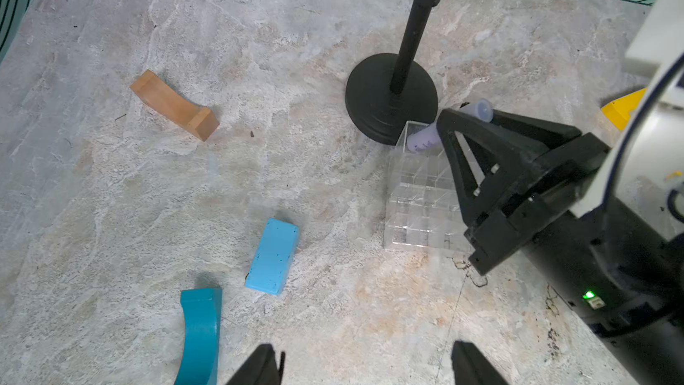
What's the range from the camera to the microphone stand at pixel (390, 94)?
32.0 cm.
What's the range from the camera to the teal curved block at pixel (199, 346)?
23.1 cm.
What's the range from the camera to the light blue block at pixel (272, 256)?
24.0 cm.
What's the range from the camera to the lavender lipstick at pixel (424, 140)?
23.7 cm.
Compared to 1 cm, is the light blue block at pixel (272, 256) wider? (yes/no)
Yes.
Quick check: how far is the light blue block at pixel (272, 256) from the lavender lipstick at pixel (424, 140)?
15.9 cm.
